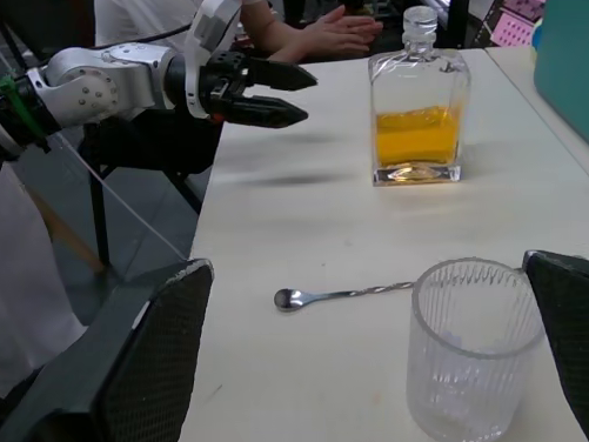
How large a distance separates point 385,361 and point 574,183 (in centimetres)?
28.6

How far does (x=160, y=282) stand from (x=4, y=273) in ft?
3.159

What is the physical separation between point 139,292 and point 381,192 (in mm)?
406

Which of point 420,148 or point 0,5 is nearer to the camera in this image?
point 420,148

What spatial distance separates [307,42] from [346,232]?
0.761 metres

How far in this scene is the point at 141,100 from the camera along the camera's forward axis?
17.94 inches

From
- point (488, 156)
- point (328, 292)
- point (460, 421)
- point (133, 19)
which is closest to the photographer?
point (460, 421)

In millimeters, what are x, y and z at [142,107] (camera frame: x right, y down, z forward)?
(-149, -112, 466)

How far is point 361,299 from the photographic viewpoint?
0.360 metres

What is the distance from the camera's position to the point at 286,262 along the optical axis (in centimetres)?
40.0

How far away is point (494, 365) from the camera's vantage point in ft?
0.690

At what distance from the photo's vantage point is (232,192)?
48.8 centimetres

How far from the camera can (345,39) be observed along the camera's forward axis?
40.88 inches

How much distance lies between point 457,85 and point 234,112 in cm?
20.5

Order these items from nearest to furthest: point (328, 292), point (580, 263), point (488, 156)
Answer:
point (580, 263) → point (328, 292) → point (488, 156)

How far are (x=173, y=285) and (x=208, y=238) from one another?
35.7 cm

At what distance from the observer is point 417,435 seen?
273 mm

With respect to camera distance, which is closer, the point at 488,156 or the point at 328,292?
the point at 328,292

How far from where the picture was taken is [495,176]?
1.521ft

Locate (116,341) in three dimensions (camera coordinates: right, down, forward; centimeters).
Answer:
(-2.5, 1.7, 6.6)

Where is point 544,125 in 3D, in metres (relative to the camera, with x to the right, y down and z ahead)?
(0.300, -0.115, 0.532)

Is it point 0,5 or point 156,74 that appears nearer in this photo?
point 156,74

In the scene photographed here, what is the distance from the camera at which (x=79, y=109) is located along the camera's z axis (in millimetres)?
435
